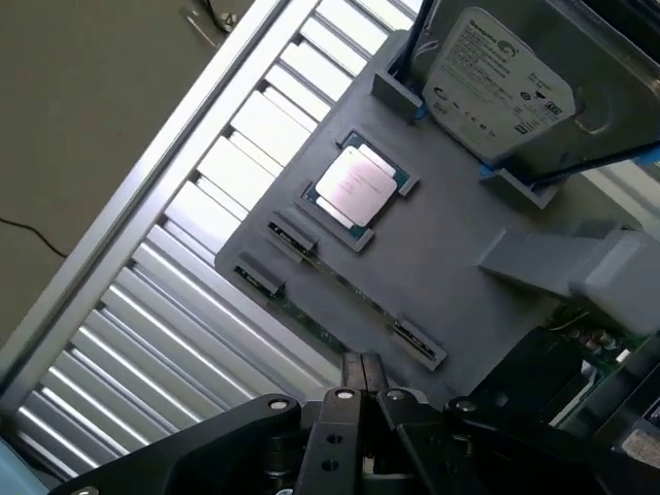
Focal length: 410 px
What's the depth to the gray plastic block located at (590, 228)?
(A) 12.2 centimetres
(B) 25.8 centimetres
B
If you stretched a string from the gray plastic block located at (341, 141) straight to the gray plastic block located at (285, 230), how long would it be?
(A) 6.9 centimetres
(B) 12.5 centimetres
A
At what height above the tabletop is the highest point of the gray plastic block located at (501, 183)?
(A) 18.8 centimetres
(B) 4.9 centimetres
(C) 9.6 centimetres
B
